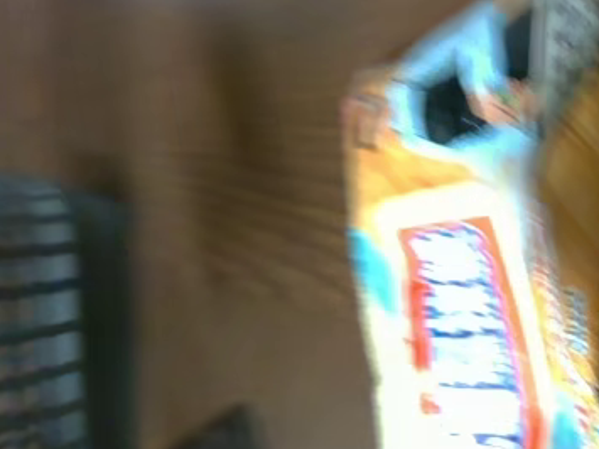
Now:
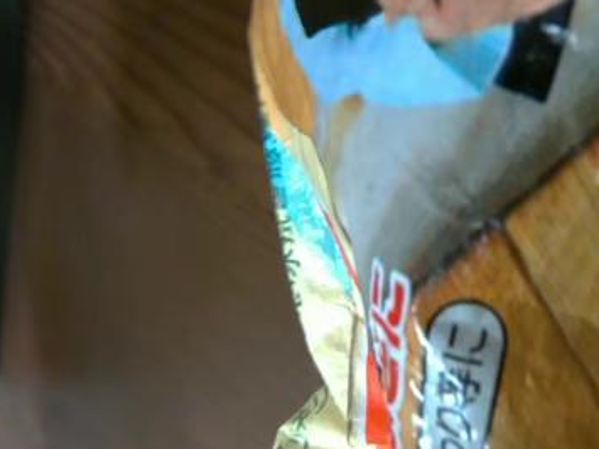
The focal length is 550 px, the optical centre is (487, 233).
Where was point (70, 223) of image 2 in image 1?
[182, 366]
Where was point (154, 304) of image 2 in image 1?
[253, 403]
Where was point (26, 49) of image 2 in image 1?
[131, 249]
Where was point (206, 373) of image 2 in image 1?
[298, 438]
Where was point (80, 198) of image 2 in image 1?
[187, 345]
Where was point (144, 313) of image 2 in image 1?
[247, 412]
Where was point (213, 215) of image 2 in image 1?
[282, 325]
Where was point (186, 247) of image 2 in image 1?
[268, 353]
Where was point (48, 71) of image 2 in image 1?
[149, 260]
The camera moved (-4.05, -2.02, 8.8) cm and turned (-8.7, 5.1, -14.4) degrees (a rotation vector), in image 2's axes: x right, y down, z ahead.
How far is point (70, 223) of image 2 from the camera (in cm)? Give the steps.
Same point in image 1: (182, 366)
Lens distortion: too large to triangulate
Depth ≈ 30.9 cm
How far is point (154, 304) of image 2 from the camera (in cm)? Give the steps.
Same point in image 1: (253, 403)
Lens distortion: small
Corrected for the turn = (253, 403) rotated by (8.7, -5.1, 14.4) degrees = (175, 251)
Disparity in y = 251 − 304 = -53 px
Pixels from centre = 251 − 233 = 18 px
Depth = (focal length × move down − pixels from centre × move ahead) ÷ disparity = (550 × (-2.02) − 18 × 8.8) ÷ (-53) = (-1111 − 158.4) ÷ (-53) = -1269.4 ÷ (-53) = 24.0 cm
